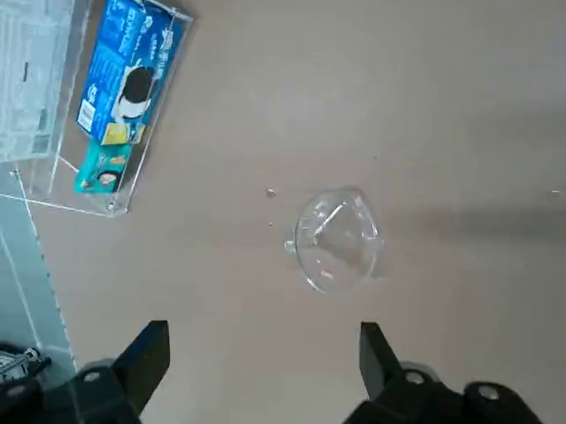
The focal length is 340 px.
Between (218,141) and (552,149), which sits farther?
(218,141)

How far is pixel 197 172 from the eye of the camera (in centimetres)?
48.0

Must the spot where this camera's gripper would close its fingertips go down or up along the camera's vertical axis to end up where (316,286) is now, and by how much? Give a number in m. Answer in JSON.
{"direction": "down", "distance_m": 0.041}

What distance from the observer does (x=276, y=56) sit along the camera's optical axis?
1.292 ft

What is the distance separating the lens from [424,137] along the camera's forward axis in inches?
13.93

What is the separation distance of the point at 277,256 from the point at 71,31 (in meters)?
0.368

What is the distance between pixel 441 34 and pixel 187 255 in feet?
1.413

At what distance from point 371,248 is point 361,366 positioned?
0.919 feet

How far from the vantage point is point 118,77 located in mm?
405

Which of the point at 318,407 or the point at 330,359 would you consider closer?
the point at 330,359

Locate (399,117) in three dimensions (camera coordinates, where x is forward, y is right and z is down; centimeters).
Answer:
(35.9, 12.0, -10.5)

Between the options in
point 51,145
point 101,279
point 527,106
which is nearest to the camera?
point 527,106

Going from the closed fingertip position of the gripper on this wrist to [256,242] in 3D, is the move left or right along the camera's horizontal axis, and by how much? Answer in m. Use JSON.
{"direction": "left", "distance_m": 0.029}

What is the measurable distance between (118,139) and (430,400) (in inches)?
18.81

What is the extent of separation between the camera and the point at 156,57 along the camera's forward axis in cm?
42.0

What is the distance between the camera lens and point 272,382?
526mm

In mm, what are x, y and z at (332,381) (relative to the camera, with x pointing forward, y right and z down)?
(479, 68, 231)

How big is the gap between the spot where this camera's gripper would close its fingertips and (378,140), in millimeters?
278

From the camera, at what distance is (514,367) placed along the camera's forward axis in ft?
1.235

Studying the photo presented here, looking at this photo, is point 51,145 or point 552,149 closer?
point 552,149

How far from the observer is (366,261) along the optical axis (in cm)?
41.4

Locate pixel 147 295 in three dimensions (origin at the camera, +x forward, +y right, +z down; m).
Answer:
(0.590, -0.237, 0.136)

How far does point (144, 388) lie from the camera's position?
0.119 metres

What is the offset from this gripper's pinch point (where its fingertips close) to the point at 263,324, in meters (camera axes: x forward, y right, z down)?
(0.347, -0.022, 0.108)

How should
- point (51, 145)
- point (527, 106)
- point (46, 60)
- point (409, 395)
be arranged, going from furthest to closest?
point (51, 145) → point (46, 60) → point (527, 106) → point (409, 395)

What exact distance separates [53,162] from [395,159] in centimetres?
57.2

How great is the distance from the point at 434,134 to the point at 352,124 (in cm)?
8.6
